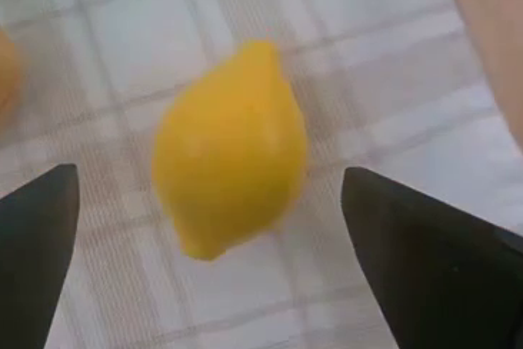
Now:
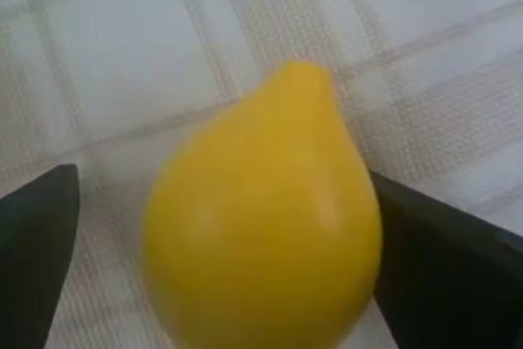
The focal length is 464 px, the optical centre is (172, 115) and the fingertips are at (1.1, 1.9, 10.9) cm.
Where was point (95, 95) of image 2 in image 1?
[121, 68]
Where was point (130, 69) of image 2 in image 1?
[147, 50]
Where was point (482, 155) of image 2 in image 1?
[395, 112]
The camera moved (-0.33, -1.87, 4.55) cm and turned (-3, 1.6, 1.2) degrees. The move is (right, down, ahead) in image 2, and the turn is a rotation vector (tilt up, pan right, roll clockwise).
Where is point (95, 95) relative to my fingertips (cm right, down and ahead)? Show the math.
In image 1: (121, 68)
Lens distortion: small
With the camera's turn undone = (121, 68) rotated by (3, -1.6, -1.2) degrees = (106, 44)
Shift in y = 44 − 95 = -51 px
Pixels from centre = 44 − 115 = -71 px
Depth = (focal length × move down − pixels from centre × move ahead) ÷ shift = (464 × (-1.87) − (-71) × 4.55) ÷ (-51) = (-867.68 − (-323.05)) ÷ (-51) = -544.63 ÷ (-51) = 10.7 cm
Right of the camera = (x − centre x) × depth ÷ focal length = (95 − 172) × 10.7 ÷ 464 = -1.8 cm
Down from the camera = (y − centre y) × depth ÷ focal length = (95 − 115) × 10.7 ÷ 464 = -0.5 cm
Offset = (right, down, depth) − fingertips = (-1.8, -0.5, 10.7) − (1.1, 1.9, 10.9) = (-2.9, -2.4, -0.2) cm
Between the fingers? no
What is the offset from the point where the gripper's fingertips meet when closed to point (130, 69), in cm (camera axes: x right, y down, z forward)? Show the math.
In image 1: (147, 50)
Lens distortion: small
With the camera's turn undone = (147, 50) rotated by (3, -1.6, -1.2) degrees = (132, 26)
Shift in y = 26 − 69 = -43 px
Pixels from centre = 26 − 115 = -89 px
Depth = (focal length × move down − pixels from centre × move ahead) ÷ shift = (464 × (-1.87) − (-89) × 4.55) ÷ (-43) = (-867.68 − (-404.95)) ÷ (-43) = -462.73 ÷ (-43) = 10.8 cm
Right of the camera = (x − centre x) × depth ÷ focal length = (130 − 172) × 10.8 ÷ 464 = -1.0 cm
Down from the camera = (y − centre y) × depth ÷ focal length = (69 − 115) × 10.8 ÷ 464 = -1.1 cm
Offset = (right, down, depth) − fingertips = (-1.0, -1.1, 10.8) − (1.1, 1.9, 10.9) = (-2.1, -3.0, -0.1) cm
Between the fingers? no
